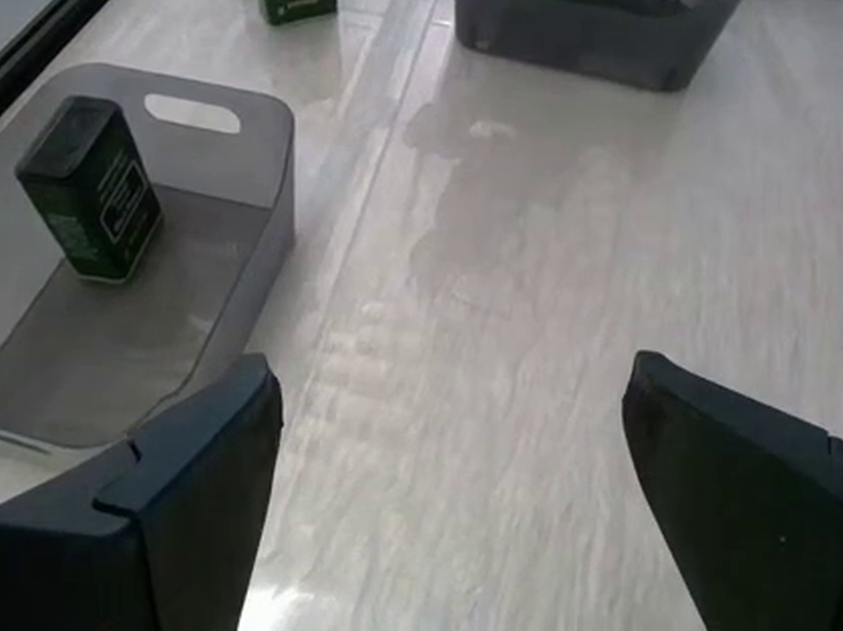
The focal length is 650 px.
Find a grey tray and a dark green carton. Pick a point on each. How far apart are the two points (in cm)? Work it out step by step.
Grey tray: at (37, 358), depth ≈ 36.2 cm
Dark green carton: at (83, 175), depth ≈ 33.4 cm
Offset in the image plane ≈ 10.5 cm
Depth offset = 36.2 − 33.4 = 2.8 cm
Total distance = √(offset in the image plane² + depth offset²) = √(10.5² + 2.8²) = 10.9 cm
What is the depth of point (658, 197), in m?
0.429
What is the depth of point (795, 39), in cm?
54.5
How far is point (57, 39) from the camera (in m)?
0.539
